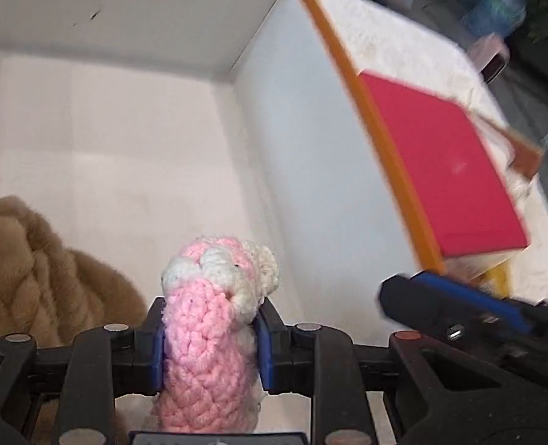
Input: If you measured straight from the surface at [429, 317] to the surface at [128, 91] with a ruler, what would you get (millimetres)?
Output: 221 mm.
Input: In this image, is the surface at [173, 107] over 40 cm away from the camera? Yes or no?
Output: No.
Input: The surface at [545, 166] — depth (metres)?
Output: 1.898 m.
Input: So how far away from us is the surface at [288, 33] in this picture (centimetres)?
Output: 27.2 cm.
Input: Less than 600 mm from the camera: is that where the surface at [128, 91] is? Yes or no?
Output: Yes.
